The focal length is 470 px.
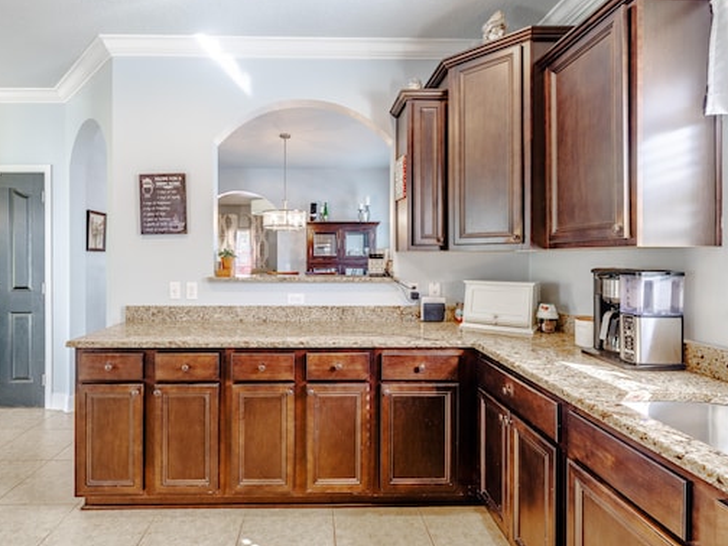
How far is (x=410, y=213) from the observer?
9.05ft

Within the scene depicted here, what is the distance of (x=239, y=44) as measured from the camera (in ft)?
9.80

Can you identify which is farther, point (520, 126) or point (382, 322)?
point (382, 322)

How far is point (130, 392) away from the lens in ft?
7.62

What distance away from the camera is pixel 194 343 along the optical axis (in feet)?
7.66

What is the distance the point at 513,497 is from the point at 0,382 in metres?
4.21

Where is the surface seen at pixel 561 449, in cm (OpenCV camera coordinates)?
(68, 61, 169)

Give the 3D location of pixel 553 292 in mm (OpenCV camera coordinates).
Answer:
(1134, 114, 2894)

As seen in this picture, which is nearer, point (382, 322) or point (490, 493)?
point (490, 493)

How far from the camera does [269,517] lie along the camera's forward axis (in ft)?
7.77

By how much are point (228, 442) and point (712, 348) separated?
7.00ft

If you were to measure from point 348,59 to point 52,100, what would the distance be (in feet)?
8.53

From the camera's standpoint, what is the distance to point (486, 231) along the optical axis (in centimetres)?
249

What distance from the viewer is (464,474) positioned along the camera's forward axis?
2456 millimetres

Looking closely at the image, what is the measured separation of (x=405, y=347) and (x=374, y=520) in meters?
0.88

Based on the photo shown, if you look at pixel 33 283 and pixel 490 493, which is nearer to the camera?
pixel 490 493

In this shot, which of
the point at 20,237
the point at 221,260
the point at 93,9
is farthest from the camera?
the point at 20,237

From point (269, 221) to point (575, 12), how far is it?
4.15 metres

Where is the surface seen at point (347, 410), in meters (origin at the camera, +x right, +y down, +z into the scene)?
(-0.09, 0.70, 2.41)

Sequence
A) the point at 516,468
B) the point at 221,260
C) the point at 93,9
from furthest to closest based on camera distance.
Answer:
the point at 221,260, the point at 93,9, the point at 516,468

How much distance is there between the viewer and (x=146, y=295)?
3.00 m

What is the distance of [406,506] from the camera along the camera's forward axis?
2493 mm

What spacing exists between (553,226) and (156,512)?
7.97 feet
